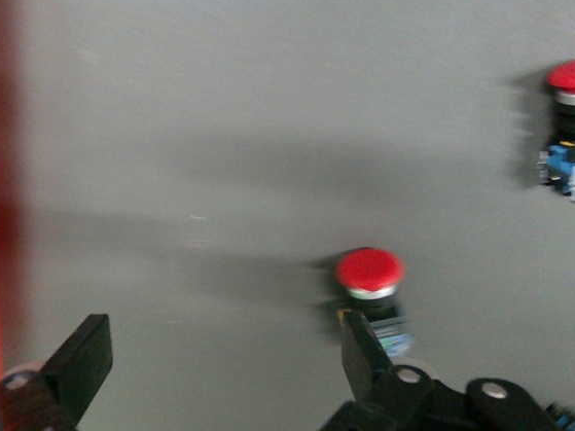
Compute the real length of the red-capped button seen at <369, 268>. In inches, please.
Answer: 1.7 inches
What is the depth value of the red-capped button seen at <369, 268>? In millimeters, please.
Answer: 264 millimeters
